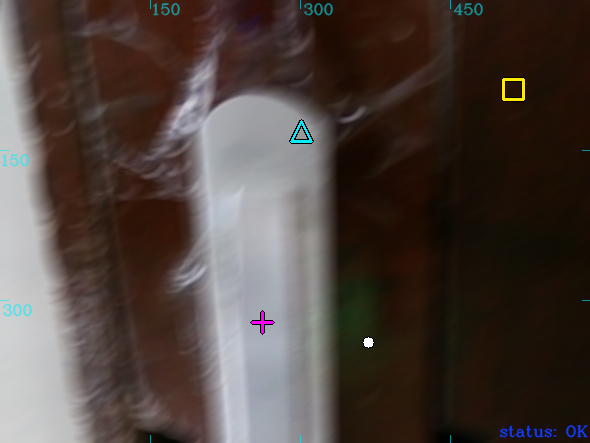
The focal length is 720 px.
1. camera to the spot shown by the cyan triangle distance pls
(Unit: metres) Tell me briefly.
Depth: 0.160 metres.
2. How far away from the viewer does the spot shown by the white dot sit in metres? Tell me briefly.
It's 0.182 metres away.
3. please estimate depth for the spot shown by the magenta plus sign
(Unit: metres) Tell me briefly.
Depth: 0.143 metres.
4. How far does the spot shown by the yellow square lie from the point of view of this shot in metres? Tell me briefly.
About 0.159 metres from the camera.
